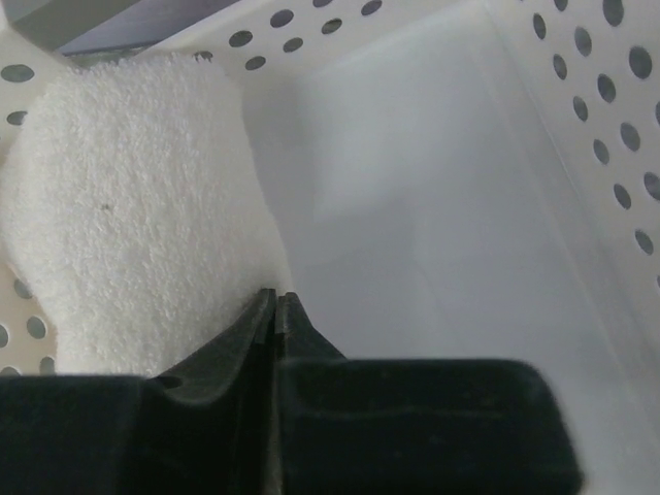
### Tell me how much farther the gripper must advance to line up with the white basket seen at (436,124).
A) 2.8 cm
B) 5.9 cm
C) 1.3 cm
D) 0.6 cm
B

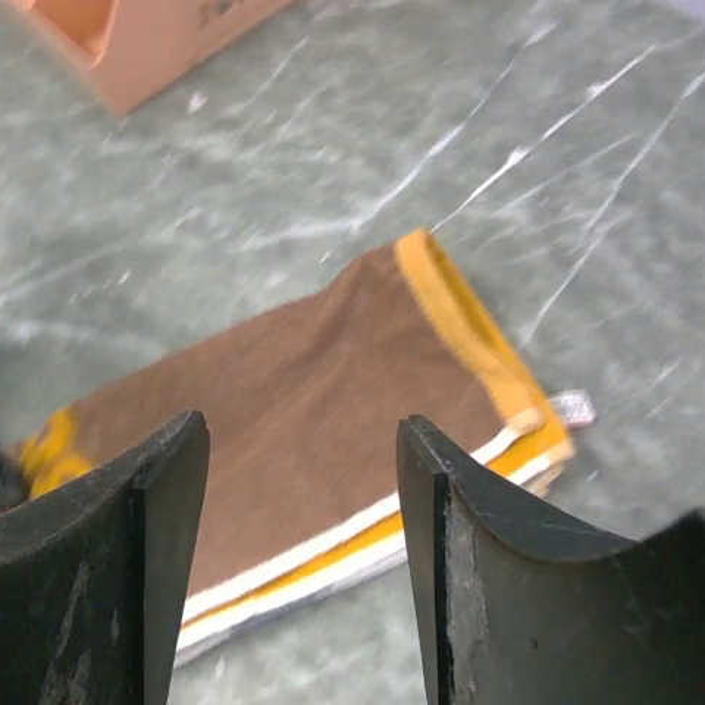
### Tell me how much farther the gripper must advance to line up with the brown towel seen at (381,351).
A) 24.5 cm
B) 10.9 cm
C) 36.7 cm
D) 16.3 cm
B

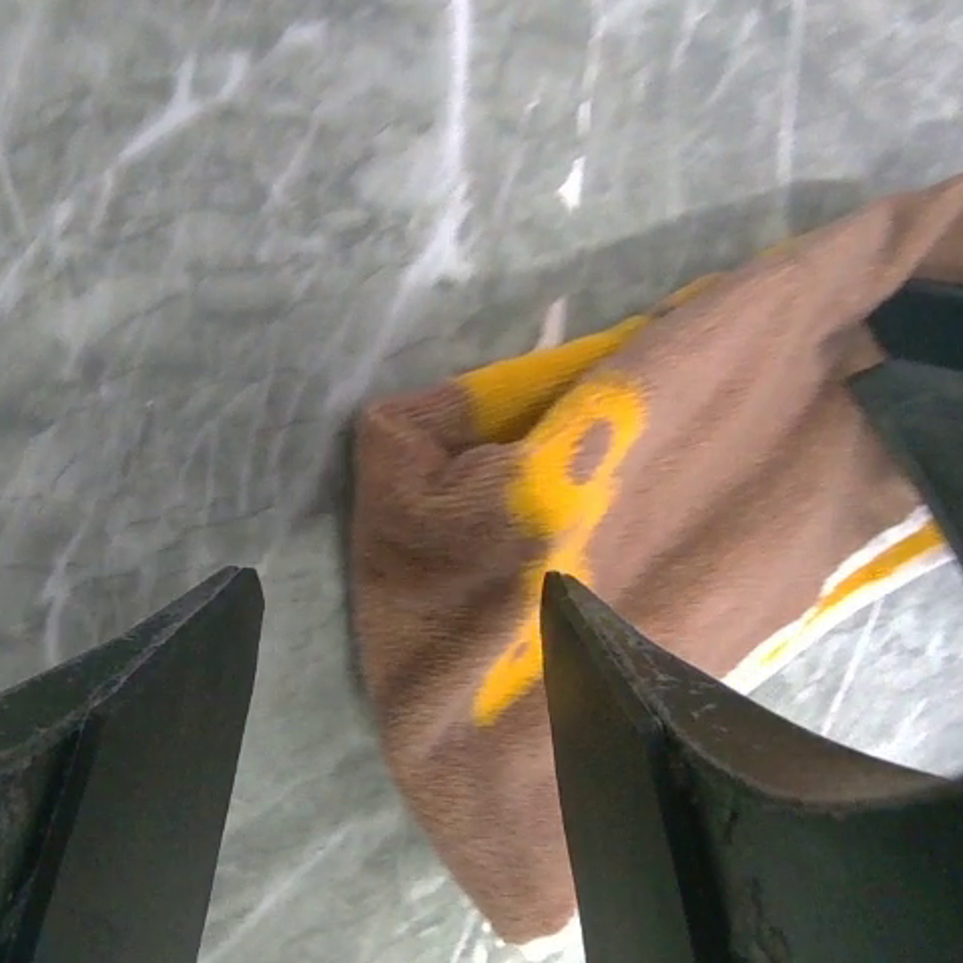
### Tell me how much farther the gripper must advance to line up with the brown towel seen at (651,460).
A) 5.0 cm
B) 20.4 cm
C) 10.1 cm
A

